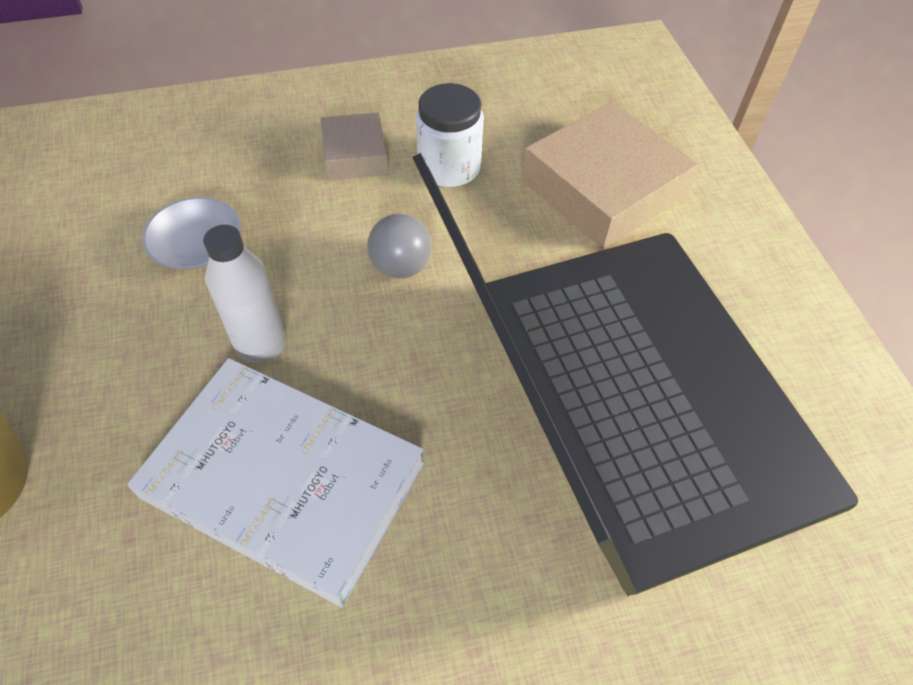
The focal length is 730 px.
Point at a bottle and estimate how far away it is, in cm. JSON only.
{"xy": [243, 296], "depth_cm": 62.3}
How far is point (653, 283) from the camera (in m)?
0.757
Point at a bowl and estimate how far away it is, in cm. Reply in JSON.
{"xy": [186, 231], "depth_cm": 79.5}
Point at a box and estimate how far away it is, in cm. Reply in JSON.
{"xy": [354, 146], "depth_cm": 83.7}
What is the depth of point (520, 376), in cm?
46.8
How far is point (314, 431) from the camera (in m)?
0.636
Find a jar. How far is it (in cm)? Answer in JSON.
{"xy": [450, 132], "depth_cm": 77.8}
